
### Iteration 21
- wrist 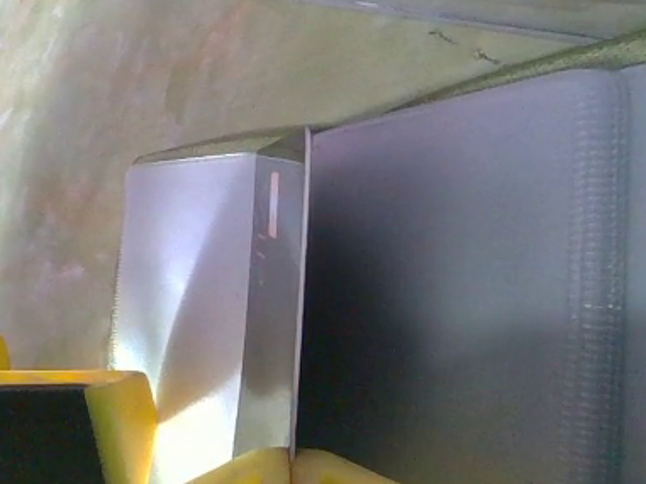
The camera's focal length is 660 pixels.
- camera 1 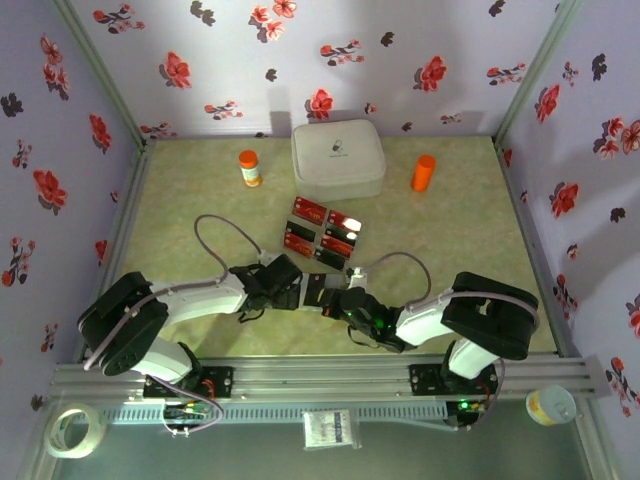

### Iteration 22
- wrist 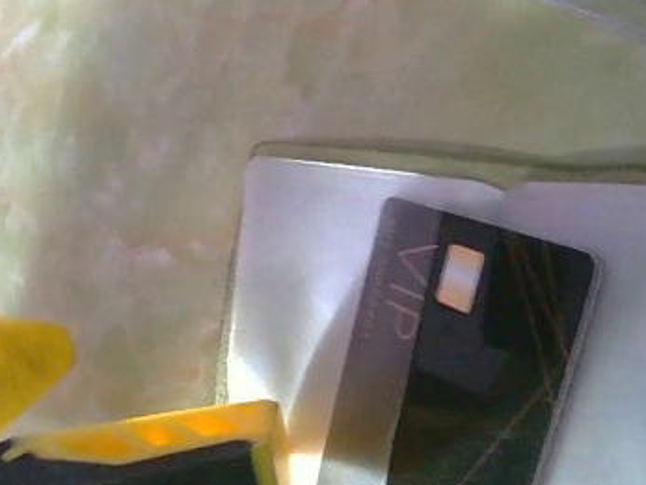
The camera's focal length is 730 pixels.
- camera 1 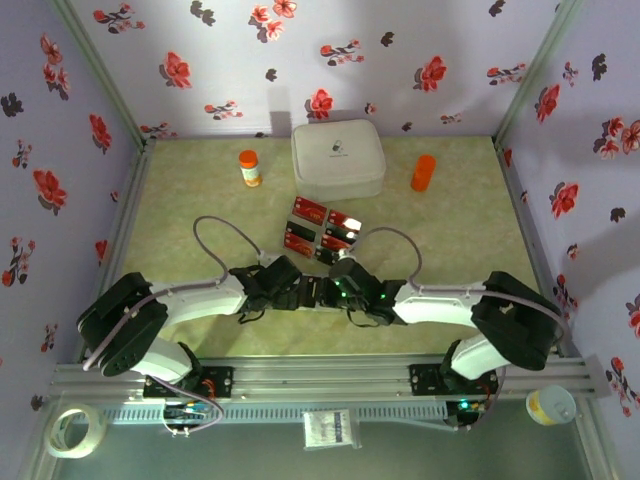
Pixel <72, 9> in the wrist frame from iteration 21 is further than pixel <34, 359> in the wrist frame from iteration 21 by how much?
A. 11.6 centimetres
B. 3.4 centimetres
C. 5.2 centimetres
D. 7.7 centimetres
B

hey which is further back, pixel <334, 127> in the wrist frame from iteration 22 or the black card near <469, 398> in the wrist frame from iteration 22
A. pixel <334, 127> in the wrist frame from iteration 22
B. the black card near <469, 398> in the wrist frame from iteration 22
A

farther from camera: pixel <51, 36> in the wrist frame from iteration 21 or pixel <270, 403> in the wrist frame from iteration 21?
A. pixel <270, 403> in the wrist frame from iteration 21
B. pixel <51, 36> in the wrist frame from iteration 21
B

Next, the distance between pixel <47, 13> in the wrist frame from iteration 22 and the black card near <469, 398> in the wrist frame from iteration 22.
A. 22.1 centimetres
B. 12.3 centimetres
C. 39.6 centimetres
A

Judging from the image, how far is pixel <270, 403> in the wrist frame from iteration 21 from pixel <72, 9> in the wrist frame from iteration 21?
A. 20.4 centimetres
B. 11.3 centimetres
A

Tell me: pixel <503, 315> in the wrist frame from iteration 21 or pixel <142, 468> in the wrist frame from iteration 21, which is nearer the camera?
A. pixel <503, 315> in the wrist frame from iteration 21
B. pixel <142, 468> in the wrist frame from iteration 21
A

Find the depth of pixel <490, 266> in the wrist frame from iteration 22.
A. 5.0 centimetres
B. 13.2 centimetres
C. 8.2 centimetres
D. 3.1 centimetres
B

